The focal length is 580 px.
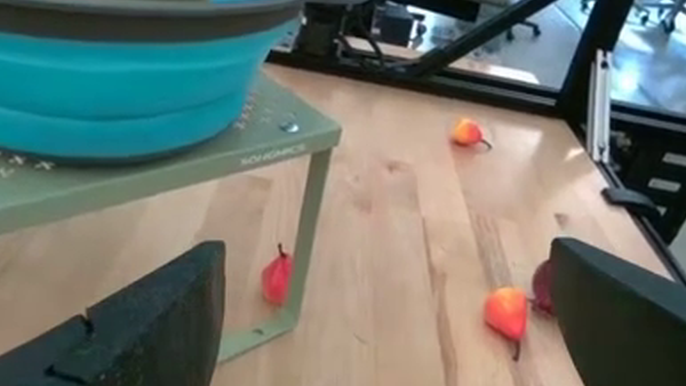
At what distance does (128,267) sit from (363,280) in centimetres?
17.2

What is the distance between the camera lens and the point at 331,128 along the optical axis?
1.019 feet

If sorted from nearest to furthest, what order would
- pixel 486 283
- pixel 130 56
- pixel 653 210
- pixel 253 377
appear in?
pixel 130 56, pixel 253 377, pixel 486 283, pixel 653 210

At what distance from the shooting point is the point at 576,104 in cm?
78.9

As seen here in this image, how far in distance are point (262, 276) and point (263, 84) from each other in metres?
0.14

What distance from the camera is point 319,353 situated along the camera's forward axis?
0.38m

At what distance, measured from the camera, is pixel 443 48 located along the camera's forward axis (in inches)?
30.41

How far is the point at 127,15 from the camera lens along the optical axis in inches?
6.72

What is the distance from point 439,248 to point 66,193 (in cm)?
33.9

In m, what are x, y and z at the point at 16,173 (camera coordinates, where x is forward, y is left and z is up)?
(0.223, 0.129, 0.008)

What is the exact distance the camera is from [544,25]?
480.8cm

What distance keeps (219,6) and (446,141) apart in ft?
1.70

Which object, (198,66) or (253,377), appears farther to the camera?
(253,377)

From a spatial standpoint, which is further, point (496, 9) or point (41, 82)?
point (496, 9)

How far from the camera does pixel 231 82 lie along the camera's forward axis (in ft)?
0.77

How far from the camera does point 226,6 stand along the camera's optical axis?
0.615 feet

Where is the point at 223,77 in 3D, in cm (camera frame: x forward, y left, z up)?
(22.3, 4.7, 4.5)

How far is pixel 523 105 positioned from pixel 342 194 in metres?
0.39

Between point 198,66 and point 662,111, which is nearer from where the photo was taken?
point 198,66

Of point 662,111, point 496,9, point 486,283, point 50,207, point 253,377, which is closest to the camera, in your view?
point 50,207

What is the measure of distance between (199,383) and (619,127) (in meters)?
0.84

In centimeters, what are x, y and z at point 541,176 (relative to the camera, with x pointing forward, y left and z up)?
(64.9, -22.1, 1.9)

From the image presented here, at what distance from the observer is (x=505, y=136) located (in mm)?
720
